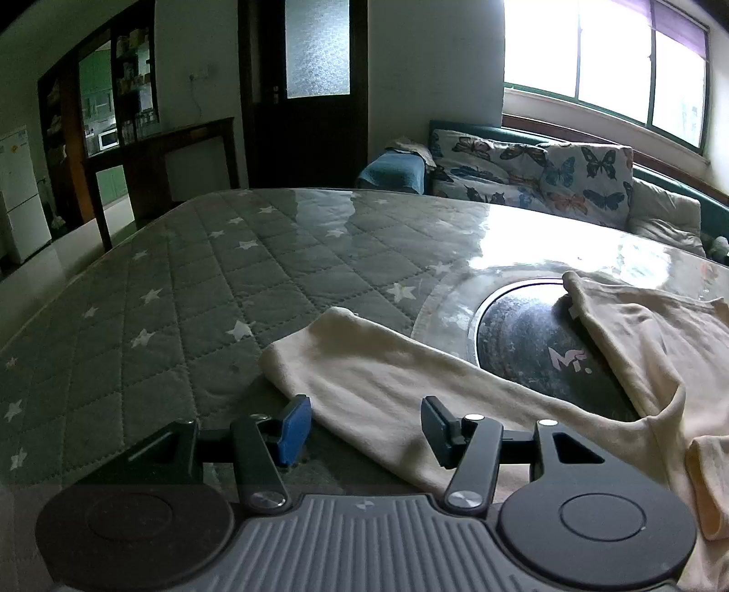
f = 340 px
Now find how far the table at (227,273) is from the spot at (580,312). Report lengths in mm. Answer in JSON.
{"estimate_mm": 346}

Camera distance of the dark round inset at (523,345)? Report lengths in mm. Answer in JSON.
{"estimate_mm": 242}

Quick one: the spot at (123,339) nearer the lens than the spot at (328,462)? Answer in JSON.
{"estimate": false}

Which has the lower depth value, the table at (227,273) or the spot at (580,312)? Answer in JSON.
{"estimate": "spot at (580,312)"}

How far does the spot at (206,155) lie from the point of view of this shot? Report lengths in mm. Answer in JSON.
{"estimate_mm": 2121}

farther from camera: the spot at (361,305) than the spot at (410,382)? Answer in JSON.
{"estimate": true}

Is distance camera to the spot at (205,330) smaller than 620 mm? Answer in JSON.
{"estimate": true}

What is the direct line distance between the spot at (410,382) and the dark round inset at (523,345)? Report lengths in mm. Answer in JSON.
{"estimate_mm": 101}

